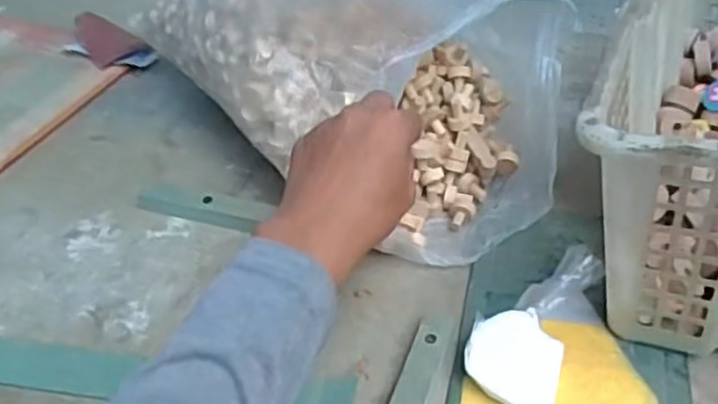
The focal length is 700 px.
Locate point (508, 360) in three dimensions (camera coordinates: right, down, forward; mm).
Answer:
(93, 98, 426)

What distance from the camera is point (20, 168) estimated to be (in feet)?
2.13

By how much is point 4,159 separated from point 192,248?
0.23 metres

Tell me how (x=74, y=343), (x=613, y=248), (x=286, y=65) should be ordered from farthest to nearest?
1. (x=286, y=65)
2. (x=74, y=343)
3. (x=613, y=248)

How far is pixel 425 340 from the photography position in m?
0.45

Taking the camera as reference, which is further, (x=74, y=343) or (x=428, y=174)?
(x=428, y=174)

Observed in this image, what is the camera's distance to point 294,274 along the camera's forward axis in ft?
1.18

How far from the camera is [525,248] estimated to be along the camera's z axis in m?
0.51

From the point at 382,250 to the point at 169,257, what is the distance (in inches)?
6.49

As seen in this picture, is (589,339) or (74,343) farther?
(74,343)

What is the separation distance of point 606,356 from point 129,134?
1.547 ft

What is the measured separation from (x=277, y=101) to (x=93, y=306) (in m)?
0.20

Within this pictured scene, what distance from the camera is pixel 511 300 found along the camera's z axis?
1.586 ft

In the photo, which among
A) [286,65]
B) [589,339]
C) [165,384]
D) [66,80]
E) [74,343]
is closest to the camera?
[165,384]

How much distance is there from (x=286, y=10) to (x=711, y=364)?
1.302ft

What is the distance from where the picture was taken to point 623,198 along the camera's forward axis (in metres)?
0.38

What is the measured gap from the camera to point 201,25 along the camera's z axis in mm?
602

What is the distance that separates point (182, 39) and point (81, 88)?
15.3 cm

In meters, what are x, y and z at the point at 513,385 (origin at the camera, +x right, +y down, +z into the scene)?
(0.094, 0.111, 0.417)

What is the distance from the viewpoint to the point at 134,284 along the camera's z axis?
0.53 m

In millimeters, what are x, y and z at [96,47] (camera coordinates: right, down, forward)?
(-273, -160, 766)

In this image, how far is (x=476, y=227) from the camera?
53.2 cm

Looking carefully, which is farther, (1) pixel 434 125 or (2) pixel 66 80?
(2) pixel 66 80
